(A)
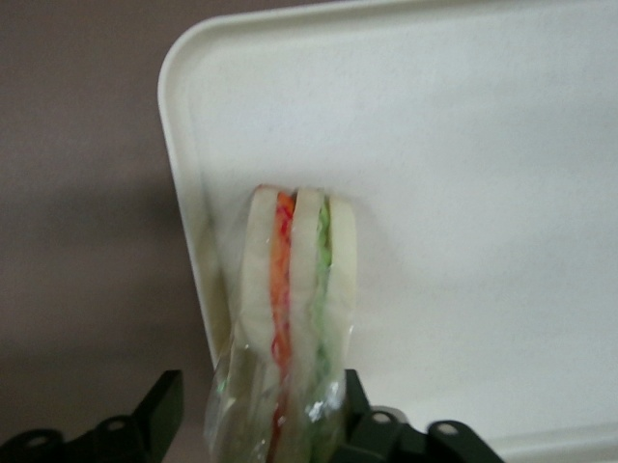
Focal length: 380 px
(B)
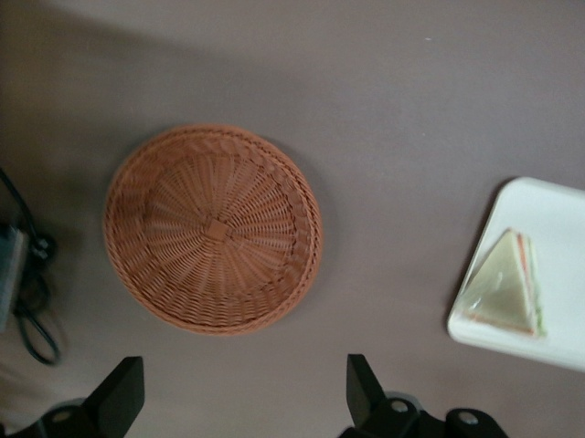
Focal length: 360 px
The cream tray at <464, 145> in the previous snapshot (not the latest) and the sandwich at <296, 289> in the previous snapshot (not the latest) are 11.9 cm apart.
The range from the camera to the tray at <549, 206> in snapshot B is 50.6 cm.
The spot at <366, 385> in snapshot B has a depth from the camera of 11.9 cm.
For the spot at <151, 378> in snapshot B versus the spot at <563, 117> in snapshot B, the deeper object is the spot at <151, 378> in snapshot B.
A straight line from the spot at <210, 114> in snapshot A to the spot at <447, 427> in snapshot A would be 16.4 cm long.
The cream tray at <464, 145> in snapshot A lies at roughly 19.4 cm from the camera.
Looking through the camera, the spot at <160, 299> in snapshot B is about 50.8 cm away.
